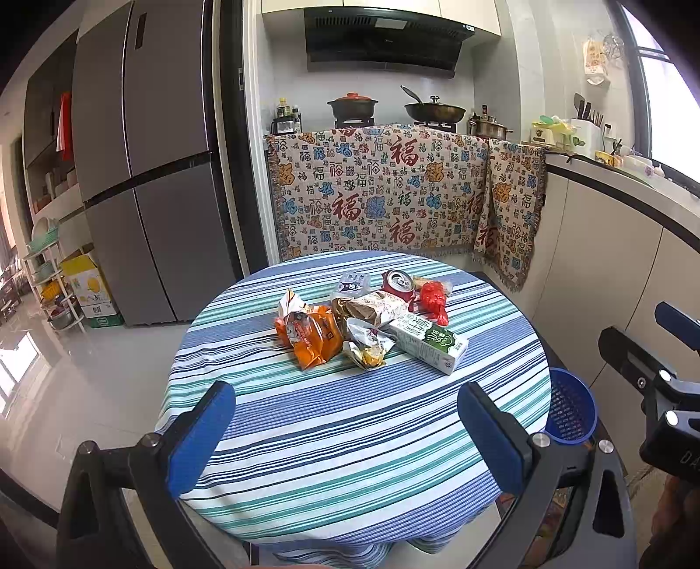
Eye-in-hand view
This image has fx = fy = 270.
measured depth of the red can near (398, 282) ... 473 mm
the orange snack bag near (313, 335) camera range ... 373 mm
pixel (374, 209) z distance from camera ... 1061 mm
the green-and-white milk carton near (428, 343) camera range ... 360 mm
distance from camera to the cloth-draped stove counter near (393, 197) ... 1034 mm
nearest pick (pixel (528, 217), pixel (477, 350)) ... Pixel (477, 350)
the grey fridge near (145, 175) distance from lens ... 800 mm
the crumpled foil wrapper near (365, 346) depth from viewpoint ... 367 mm
